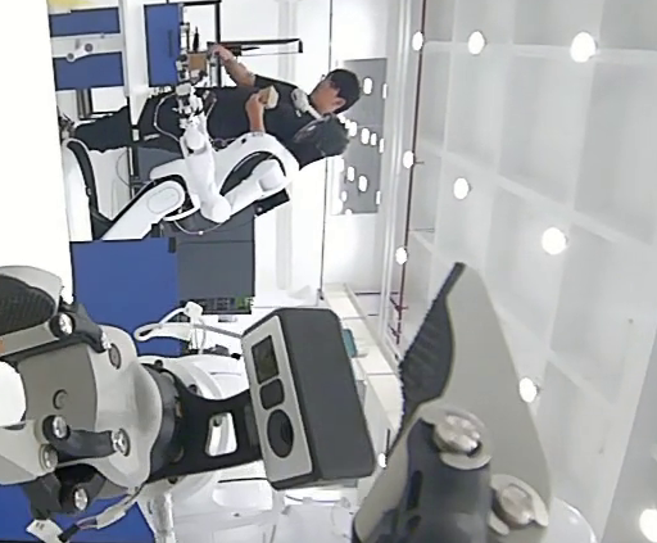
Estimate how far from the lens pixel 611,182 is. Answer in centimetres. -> About 527.9 cm.
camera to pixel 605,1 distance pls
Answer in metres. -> About 5.118 m.
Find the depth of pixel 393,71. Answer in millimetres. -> About 7117 mm.
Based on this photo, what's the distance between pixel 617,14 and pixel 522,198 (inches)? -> About 66.2 in.
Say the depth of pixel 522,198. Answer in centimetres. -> About 617.8 cm.
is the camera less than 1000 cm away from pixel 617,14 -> Yes.
